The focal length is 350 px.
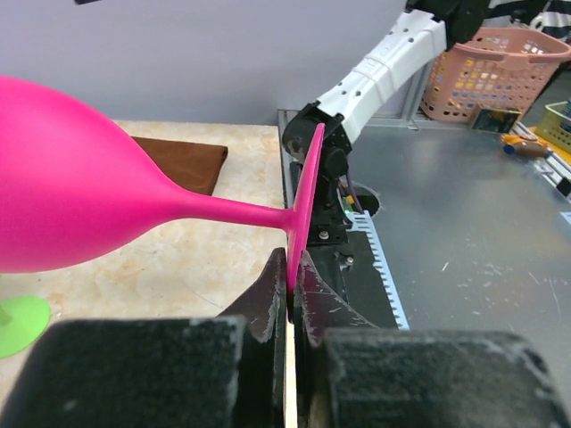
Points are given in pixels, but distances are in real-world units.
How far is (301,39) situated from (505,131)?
1.619 ft

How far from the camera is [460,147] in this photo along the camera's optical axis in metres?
0.720

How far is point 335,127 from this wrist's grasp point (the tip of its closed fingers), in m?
0.316

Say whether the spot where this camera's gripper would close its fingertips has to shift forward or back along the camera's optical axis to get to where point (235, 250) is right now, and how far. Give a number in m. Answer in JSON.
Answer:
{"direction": "forward", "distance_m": 0.326}

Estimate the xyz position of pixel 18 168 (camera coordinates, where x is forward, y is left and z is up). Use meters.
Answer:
(0.107, 0.084, 0.014)

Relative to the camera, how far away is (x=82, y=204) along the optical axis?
0.381 feet

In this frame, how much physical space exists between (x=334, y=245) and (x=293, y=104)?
0.409 meters

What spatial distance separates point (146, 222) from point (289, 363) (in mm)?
77

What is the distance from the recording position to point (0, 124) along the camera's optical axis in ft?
0.348

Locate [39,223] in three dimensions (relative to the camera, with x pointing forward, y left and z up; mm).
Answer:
(113, 82, -3)

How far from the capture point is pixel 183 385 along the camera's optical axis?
3.0cm

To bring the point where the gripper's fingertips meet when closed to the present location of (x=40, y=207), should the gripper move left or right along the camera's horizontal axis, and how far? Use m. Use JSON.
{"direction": "left", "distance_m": 0.081}

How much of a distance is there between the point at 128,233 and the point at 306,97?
69.5 centimetres

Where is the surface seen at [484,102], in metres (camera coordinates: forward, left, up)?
(0.760, -0.427, 0.246)

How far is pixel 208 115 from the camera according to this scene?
0.773m

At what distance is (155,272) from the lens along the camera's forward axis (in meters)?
0.437

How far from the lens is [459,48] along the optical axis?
0.681m

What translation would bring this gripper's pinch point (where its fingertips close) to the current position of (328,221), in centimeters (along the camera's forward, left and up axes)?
(35.7, -5.5, 0.9)

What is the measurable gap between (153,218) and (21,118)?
2.01 inches

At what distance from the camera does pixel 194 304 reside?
1.339 feet

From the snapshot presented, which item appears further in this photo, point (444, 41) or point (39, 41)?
point (39, 41)

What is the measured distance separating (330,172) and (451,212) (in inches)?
9.32

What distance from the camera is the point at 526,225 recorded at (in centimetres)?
55.4

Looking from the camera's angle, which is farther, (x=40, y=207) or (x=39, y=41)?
(x=39, y=41)

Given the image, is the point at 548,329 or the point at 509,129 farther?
the point at 509,129

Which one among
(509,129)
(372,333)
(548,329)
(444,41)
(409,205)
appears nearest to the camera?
(372,333)

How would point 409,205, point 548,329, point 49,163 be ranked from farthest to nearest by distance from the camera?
point 409,205
point 548,329
point 49,163
